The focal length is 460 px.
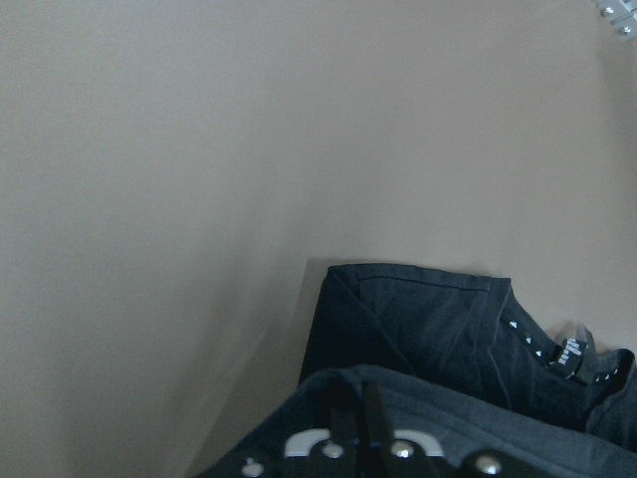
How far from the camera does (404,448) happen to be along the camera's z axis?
11.0 cm

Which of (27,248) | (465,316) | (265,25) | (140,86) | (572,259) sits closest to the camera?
(27,248)

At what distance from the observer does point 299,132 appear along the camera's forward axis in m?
0.287

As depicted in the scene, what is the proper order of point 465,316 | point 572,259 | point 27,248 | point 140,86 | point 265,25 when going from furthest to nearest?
1. point 572,259
2. point 465,316
3. point 265,25
4. point 140,86
5. point 27,248

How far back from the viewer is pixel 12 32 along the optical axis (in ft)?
0.698

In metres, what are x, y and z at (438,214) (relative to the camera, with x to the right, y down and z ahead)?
(0.088, -0.020, 0.340)

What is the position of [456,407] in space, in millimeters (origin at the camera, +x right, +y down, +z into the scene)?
(60, 73, 203)

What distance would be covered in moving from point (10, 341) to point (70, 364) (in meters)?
0.027

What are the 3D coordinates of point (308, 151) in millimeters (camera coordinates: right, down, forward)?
(-7, -56, 289)

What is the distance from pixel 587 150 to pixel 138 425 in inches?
17.11

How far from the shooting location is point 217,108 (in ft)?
0.861

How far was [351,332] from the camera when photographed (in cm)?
29.6

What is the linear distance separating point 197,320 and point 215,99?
0.406ft

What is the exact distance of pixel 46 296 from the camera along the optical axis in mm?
214

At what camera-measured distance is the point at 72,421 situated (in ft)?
0.712

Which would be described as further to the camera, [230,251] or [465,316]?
[465,316]

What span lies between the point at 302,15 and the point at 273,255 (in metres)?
0.154

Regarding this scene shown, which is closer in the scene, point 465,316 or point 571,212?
point 465,316

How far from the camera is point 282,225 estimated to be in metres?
0.277

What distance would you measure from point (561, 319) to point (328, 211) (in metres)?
0.242

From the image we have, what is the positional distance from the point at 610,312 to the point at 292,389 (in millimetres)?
328

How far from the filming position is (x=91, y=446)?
22.0 cm

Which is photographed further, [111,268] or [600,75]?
[600,75]
